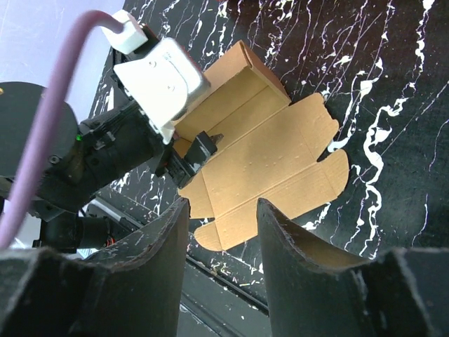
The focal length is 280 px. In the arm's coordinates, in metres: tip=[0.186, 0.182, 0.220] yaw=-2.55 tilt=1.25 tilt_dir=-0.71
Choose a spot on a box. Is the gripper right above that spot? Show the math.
Box: pixel (273, 143)
Where the gripper would land: (341, 228)
Offset right in the picture ~ -0.073 m
Offset up in the picture ~ 0.119 m
Picture right, in the arm's axes = (cos(yaw), sin(yaw)) = (cos(-2.55), sin(-2.55)) = (-0.830, -0.558)
Picture up, in the arm's axes = (-sin(yaw), cos(yaw)) = (0.558, -0.830)
Move = offset right * picture right + offset up * picture up = -0.073 * (-0.830, -0.558) + 0.119 * (0.558, -0.830) = (0.127, -0.058) m
Goal = tip + move = (0.186, 0.182) + (0.127, -0.058) = (0.313, 0.124) m
Distance to move = sqrt(0.127**2 + (-0.058)**2) = 0.140 m
Lined up (within 0.02 m)? 0.140 >= 0.02, so no
